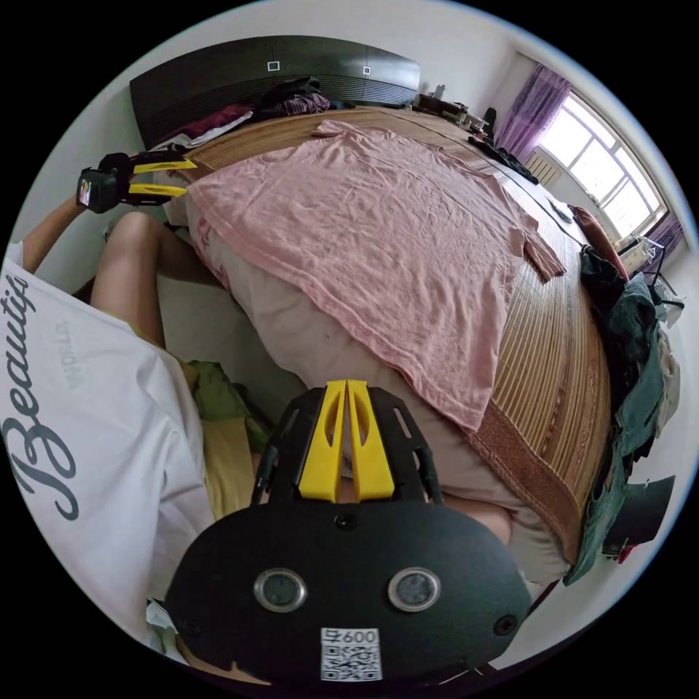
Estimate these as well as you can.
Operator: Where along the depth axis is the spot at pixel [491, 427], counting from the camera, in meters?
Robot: 0.268
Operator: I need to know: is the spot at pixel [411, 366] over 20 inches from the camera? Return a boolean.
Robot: False
